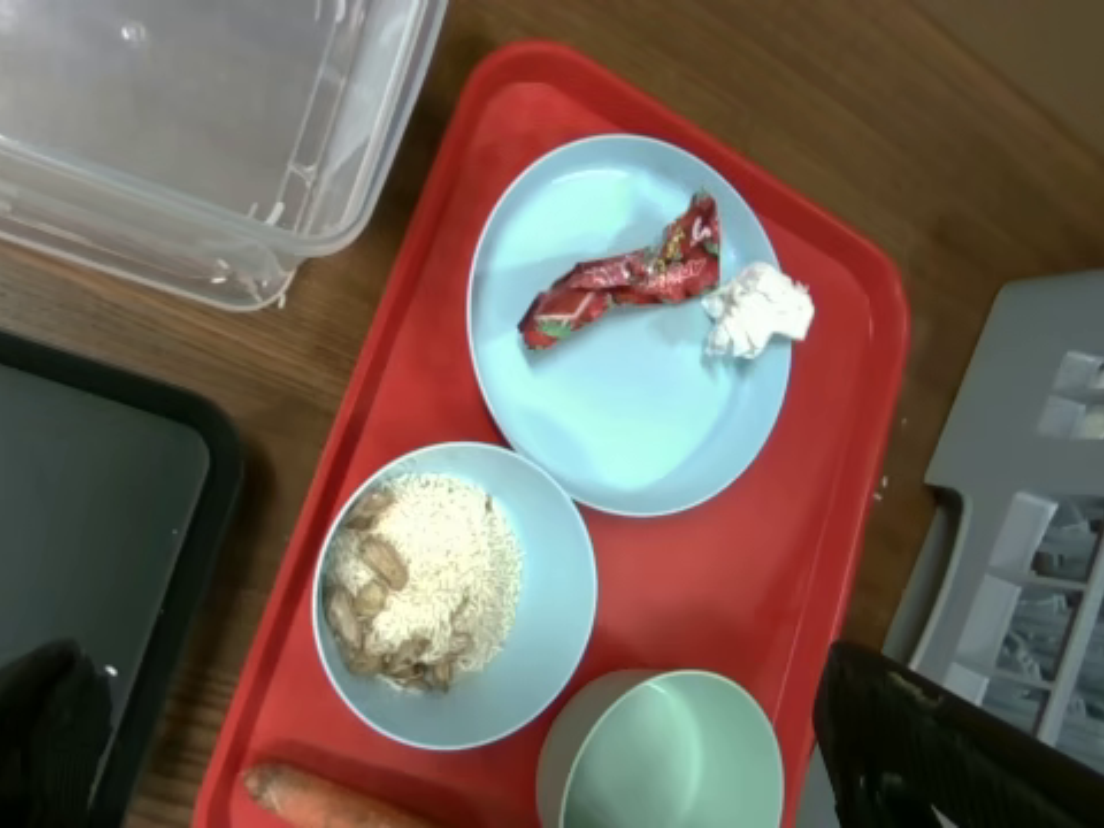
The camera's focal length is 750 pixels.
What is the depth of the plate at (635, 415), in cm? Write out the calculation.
Actual span ≈ 18.3 cm
Opposite edges: (598, 139), (655, 514)
Apparent span = √((655 − 598)² + (514 − 139)²) = 379 px
Depth = focal length × actual span ÷ apparent span = 750 × 18.3 ÷ 379 = 36.2 cm
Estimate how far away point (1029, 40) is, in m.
0.517
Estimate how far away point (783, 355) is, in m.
0.388
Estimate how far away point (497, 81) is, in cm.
35.4
